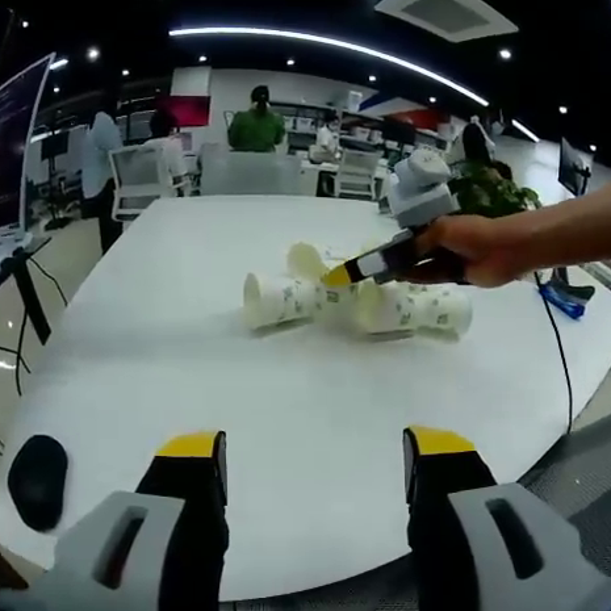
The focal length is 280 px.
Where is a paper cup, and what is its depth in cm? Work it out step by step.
Location: (272, 300)
Endpoints: (279, 279), (279, 323)
Size in the image = 323 − 279 = 44 px
Actual size ≈ 5.7 cm
Distance from the camera = focal length × actual size ÷ size in the image = 280 × 5.7 ÷ 44 = 36.3 cm
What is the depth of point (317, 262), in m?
0.46
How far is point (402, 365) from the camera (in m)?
0.34
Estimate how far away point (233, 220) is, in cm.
77.2
